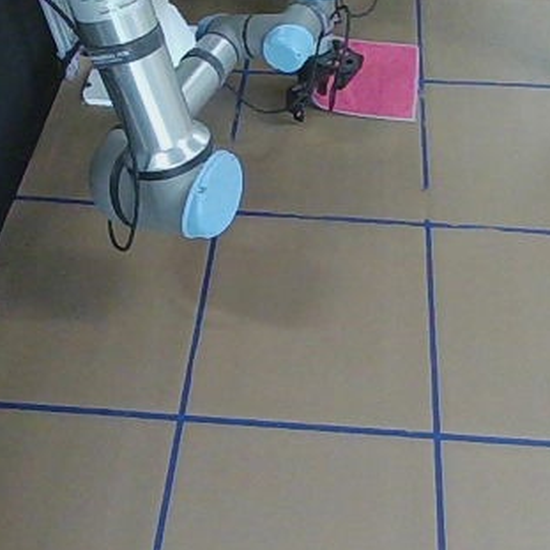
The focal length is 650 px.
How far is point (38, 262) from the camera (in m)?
1.185
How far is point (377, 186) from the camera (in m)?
1.291
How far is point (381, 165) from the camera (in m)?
1.317
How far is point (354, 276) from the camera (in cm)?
116.5
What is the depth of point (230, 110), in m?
1.404
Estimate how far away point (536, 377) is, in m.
1.060
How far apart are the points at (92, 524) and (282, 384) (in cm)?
34.1
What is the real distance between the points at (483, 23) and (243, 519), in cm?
124.1
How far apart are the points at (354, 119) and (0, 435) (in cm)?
89.2
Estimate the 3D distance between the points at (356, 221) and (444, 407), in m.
0.382
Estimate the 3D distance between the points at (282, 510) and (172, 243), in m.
0.515
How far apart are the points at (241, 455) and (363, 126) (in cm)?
72.5
